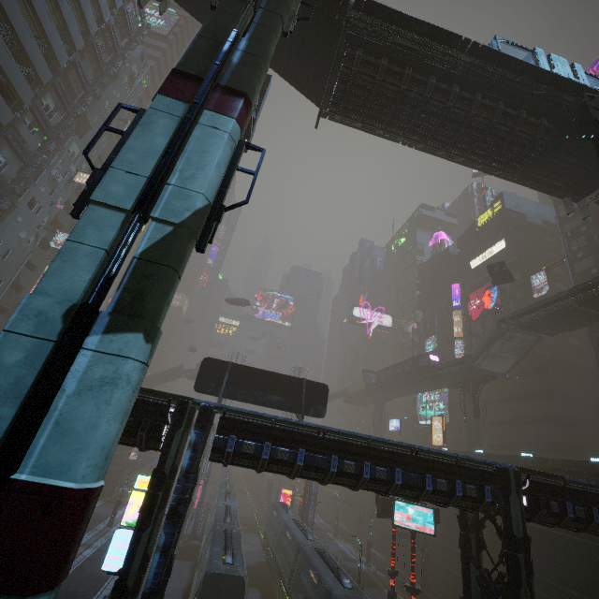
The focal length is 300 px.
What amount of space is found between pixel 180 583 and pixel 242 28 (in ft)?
115

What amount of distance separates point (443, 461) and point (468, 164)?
18356 millimetres

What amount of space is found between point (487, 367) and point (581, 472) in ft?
48.2

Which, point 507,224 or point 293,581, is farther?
point 507,224

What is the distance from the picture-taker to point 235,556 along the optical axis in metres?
19.5

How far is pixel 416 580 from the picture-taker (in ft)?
112

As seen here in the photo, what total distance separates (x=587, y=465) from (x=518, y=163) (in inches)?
867

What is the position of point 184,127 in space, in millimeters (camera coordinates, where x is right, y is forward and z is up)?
(-2599, 6789, 3893)

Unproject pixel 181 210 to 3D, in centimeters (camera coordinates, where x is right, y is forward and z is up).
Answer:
(-240, 606, 181)

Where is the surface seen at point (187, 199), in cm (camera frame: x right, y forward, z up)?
(-231, 620, 206)

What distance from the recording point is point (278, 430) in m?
11.4

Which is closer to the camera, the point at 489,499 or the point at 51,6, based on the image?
the point at 489,499

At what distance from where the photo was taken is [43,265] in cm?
3869

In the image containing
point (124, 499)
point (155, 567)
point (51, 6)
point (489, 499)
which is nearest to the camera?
point (155, 567)

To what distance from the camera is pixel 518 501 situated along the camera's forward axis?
12.6m

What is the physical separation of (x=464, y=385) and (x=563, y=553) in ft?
64.6

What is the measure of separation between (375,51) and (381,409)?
2309 inches

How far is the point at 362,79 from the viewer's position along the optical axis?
49.2ft

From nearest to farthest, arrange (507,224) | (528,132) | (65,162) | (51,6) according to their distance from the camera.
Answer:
(528,132)
(51,6)
(65,162)
(507,224)

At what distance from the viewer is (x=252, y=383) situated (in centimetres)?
1753

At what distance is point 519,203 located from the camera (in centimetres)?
5197

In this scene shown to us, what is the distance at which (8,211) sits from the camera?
3106 centimetres

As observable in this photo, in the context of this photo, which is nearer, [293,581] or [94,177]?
[94,177]
